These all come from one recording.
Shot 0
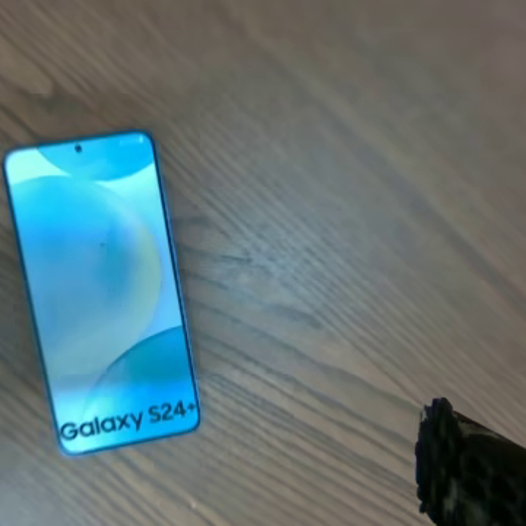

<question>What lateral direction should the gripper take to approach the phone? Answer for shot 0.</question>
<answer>left</answer>
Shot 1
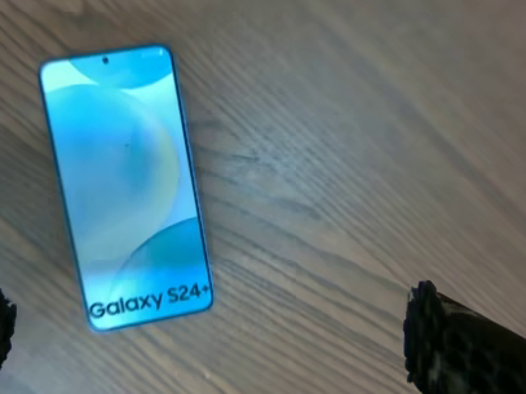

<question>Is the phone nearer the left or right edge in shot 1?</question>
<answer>left</answer>
